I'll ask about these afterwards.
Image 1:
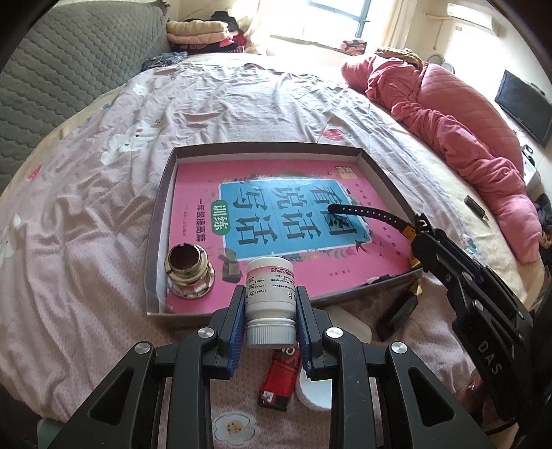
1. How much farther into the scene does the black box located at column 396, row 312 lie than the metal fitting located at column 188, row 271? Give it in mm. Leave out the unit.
31
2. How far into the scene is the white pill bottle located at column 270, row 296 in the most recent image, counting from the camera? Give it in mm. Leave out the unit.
99
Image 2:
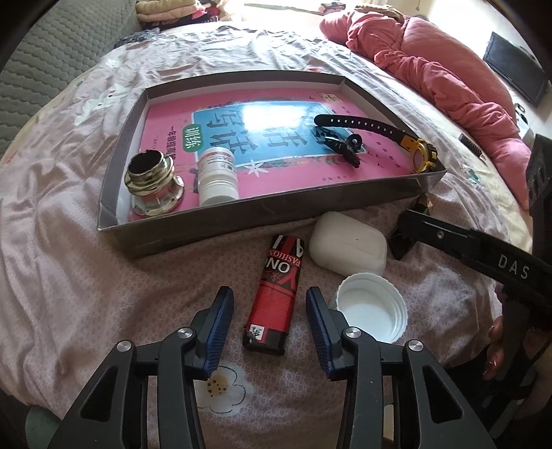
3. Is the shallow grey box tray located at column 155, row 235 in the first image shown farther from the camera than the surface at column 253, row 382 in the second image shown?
yes
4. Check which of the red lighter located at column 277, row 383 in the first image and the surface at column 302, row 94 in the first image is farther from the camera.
surface at column 302, row 94 in the first image
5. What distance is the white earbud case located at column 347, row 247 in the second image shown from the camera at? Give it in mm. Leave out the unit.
135
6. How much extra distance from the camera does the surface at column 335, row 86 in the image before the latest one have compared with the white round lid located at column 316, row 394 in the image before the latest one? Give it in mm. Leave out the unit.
540
